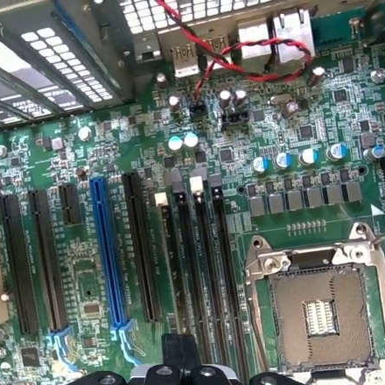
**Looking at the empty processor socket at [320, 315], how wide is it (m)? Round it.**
0.05

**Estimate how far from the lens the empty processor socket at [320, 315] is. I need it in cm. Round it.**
20

